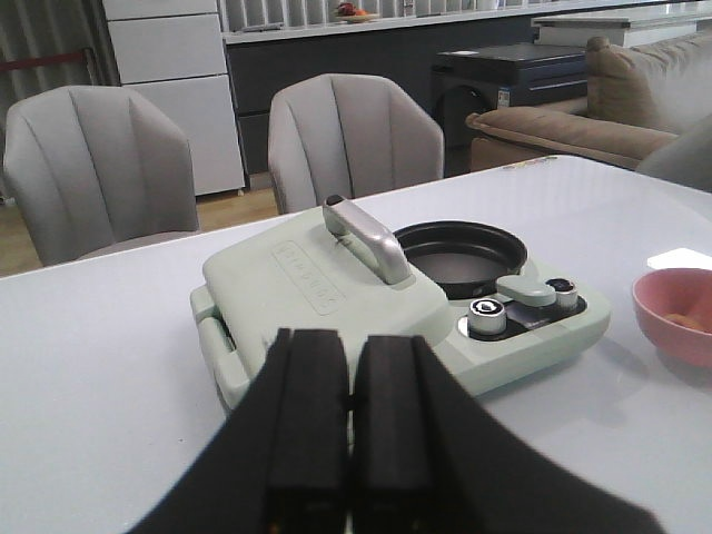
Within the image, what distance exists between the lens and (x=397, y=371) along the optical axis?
102mm

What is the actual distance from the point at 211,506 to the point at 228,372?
382 millimetres

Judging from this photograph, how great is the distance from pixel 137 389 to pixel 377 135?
3.540 feet

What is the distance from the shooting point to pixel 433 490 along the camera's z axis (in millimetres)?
77

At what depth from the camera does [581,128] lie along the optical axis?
1.657 metres

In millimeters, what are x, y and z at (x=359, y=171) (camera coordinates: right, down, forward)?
(8, -196, 1512)

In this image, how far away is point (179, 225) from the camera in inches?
68.27

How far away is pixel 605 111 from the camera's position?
6.234ft

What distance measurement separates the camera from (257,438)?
0.077m

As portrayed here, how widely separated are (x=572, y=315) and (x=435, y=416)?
0.467 m

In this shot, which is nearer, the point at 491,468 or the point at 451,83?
the point at 491,468

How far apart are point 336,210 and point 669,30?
2360 millimetres

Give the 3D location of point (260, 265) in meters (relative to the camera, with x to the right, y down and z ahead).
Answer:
(-0.094, 0.023, 0.534)

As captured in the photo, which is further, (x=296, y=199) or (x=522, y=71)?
(x=522, y=71)

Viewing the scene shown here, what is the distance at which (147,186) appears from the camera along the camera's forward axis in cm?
167.9

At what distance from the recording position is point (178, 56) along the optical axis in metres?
3.085

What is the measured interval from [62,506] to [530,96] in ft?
6.916

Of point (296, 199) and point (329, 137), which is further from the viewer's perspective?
point (329, 137)

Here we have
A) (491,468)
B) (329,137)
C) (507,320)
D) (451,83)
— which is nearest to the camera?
(491,468)

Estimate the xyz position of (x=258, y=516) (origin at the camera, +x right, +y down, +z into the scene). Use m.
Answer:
(-0.011, 0.031, 0.063)

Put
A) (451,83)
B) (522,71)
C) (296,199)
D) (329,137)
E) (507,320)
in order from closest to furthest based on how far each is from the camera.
(507,320), (296,199), (329,137), (522,71), (451,83)

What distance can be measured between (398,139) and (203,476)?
145.4cm

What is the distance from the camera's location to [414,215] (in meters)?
0.928
